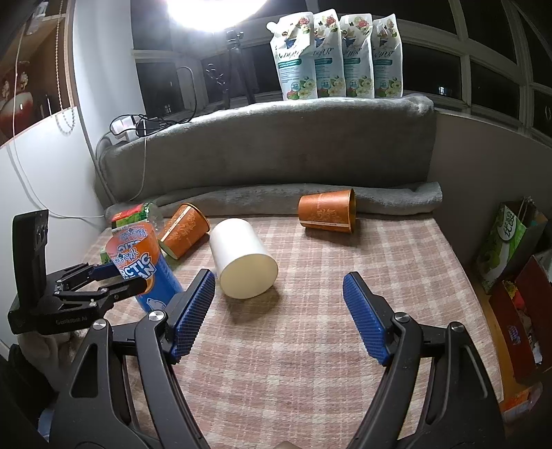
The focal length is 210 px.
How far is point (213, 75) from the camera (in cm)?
37.9
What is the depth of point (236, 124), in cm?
36.1
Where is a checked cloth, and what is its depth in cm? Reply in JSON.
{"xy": [310, 345], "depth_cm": 19.4}
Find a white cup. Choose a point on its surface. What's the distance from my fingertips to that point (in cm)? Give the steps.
Where the fingertips would meet: pixel (278, 277), depth ≈ 12.9 cm
White cup: pixel (241, 259), depth ≈ 22.5 cm
Forward = object depth - fingertip depth = 22.5 - 12.9 = 9.6 cm
Right of the fingertips ≈ -3.9 cm
Down from the fingertips ≈ 0.8 cm
Total distance = √(forward² + right² + down²) = √(9.6² + (-3.9)² + 0.8²) = 10.4 cm
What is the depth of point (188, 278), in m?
0.303
